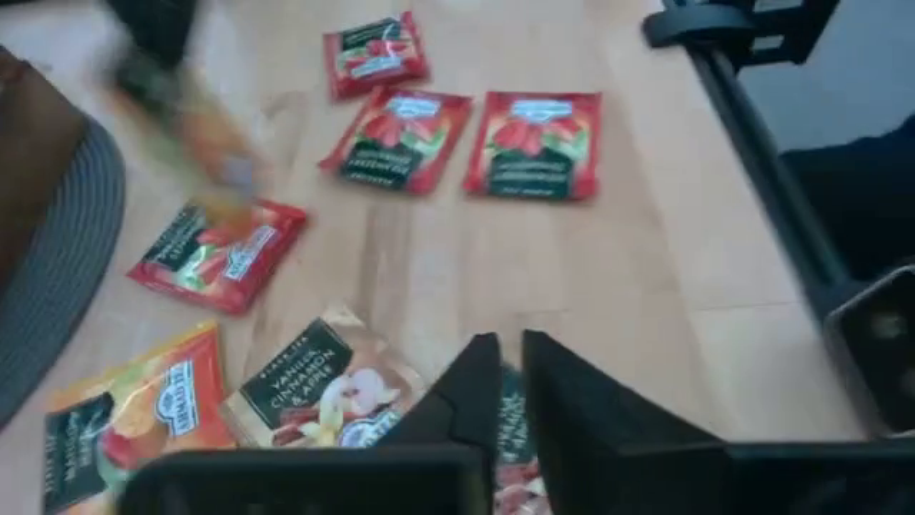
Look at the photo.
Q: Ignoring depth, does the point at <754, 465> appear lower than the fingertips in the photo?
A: yep
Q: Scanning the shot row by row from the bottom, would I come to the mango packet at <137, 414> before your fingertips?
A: yep
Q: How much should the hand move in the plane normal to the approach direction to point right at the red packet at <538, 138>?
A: right: 0.029 meters, then up: 0.034 meters
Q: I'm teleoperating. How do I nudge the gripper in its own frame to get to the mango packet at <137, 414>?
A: left: 0.147 meters, then down: 0.071 meters, then forward: 0.063 meters
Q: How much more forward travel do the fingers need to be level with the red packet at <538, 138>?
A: 0.150 meters
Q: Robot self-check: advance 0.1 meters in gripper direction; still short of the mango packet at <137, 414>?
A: nope
